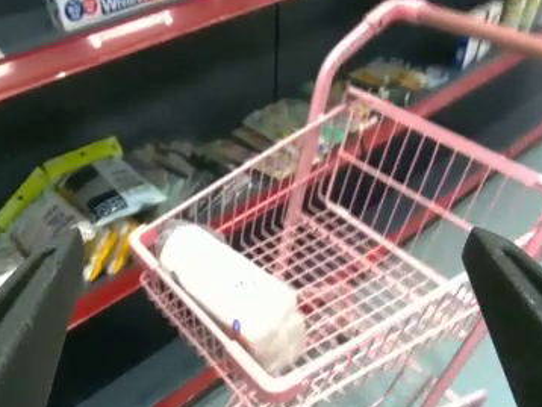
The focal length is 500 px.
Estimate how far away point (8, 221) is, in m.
1.003
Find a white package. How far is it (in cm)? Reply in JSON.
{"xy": [227, 294], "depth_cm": 54.7}
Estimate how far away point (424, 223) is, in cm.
163.1
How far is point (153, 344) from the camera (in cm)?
124.8
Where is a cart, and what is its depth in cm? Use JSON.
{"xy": [509, 40], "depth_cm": 66.9}
